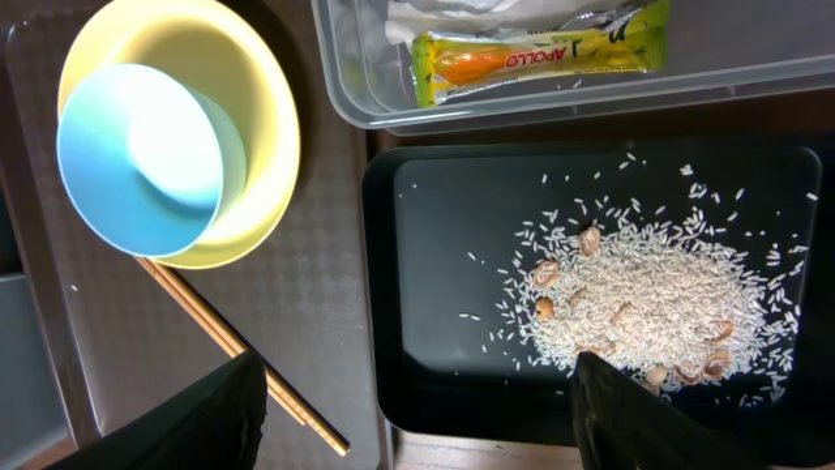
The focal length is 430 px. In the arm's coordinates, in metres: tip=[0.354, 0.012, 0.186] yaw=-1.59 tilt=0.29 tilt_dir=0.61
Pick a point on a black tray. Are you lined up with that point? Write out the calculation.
Black tray: at (450, 196)
Where the gripper would land: (465, 230)
Gap right in the image ≈ -0.010 m
Gap up in the image ≈ 0.023 m
Image right, in the arm's axes = (cos(yaw), sin(yaw)) = (cos(-1.59), sin(-1.59)) = (-0.019, -1.000)
Image up, in the arm's axes = (-sin(yaw), cos(yaw)) = (1.000, -0.019)
Move = gap right × image right + gap up × image up = -0.010 × (-0.019, -1.000) + 0.023 × (1.000, -0.019) = (0.023, 0.010) m
Goal = tip + move = (0.354, 0.012) + (0.023, 0.010) = (0.377, 0.022) m
Distance to move = √(0.023² + 0.010²) = 0.025 m
Lined up (within 0.02 m)? 0.025 ≥ 0.02, so no
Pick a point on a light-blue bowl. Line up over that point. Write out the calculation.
Light-blue bowl: at (151, 158)
Where the gripper would land: (465, 230)
Gap right in the image ≈ -0.230 m
Gap up in the image ≈ 0.046 m
Image right, in the arm's axes = (cos(yaw), sin(yaw)) = (cos(-1.59), sin(-1.59)) = (-0.019, -1.000)
Image up, in the arm's axes = (-sin(yaw), cos(yaw)) = (1.000, -0.019)
Move = gap right × image right + gap up × image up = -0.230 × (-0.019, -1.000) + 0.046 × (1.000, -0.019) = (0.050, 0.229) m
Goal = tip + move = (0.354, 0.012) + (0.050, 0.229) = (0.404, 0.241) m
Distance to move = √(0.050² + 0.229²) = 0.234 m
Lined up before the move (within 0.02 m)? 0.234 ≥ 0.02, so no
